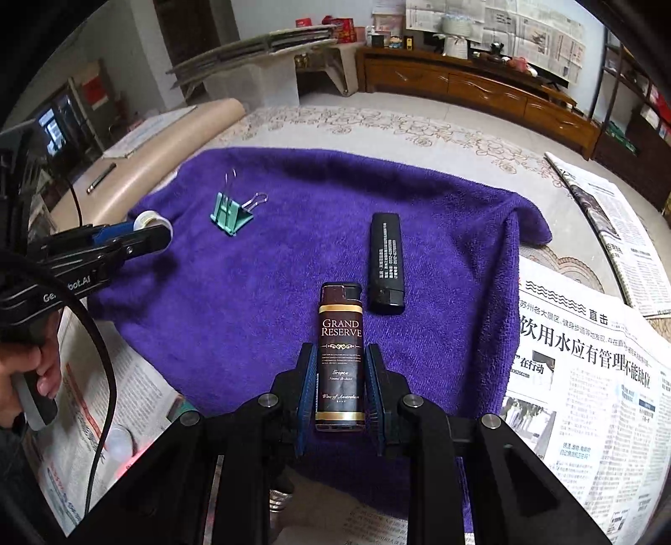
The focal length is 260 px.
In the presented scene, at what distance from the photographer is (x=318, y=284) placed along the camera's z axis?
0.566 ft

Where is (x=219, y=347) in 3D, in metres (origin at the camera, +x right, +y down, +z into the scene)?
(-0.079, 0.040, 0.154)

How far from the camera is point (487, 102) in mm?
1203

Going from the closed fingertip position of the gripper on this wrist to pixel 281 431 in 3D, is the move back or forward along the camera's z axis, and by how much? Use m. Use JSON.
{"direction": "back", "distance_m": 0.063}

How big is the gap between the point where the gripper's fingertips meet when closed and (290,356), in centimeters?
3.7

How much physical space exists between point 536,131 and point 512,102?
0.262 meters

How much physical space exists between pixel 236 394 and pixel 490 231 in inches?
7.79

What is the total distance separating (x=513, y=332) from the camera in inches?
4.30

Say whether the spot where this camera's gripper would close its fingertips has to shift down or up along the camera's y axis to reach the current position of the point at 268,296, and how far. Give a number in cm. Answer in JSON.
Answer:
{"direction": "up", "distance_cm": 3.0}

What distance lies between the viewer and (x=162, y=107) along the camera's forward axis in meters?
2.152

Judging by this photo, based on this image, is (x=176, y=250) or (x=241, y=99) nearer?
(x=176, y=250)

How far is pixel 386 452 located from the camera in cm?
6.3

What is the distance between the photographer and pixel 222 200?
20.9 centimetres

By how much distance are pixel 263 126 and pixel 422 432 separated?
1.491 ft

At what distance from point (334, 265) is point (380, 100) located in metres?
1.793

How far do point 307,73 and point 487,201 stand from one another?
7.172 feet

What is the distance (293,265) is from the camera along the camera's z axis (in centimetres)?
18.3

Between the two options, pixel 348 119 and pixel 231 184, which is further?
pixel 348 119

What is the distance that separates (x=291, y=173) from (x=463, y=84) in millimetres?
1801

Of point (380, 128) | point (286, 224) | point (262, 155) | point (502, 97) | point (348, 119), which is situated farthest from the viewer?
point (502, 97)

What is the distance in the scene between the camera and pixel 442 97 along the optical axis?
1.345 m

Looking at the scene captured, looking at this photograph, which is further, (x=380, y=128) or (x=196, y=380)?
(x=380, y=128)

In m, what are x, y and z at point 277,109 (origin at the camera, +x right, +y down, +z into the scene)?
(-0.120, -0.339, 0.401)

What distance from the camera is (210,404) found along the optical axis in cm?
10.5

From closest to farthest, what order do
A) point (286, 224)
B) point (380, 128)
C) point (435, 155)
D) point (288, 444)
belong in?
point (288, 444), point (286, 224), point (435, 155), point (380, 128)

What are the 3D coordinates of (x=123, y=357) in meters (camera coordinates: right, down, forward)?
(-0.187, 0.062, 0.159)

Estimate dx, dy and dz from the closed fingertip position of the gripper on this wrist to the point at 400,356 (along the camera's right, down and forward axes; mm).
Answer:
(33, 3, 12)
